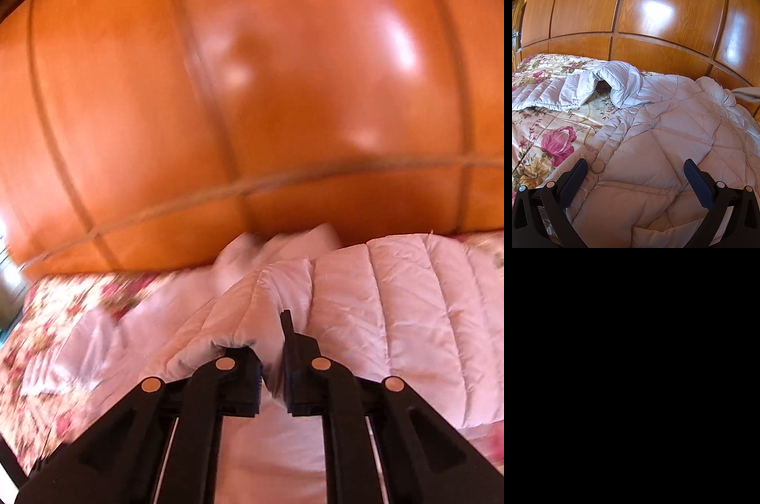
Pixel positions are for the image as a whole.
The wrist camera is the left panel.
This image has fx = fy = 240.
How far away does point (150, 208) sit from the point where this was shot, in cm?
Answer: Estimated at 41 centimetres.
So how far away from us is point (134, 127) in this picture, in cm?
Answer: 32 centimetres or so.
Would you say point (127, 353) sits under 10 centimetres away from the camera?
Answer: no
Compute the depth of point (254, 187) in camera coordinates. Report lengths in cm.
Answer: That's 35 centimetres.
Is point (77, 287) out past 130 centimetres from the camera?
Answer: no
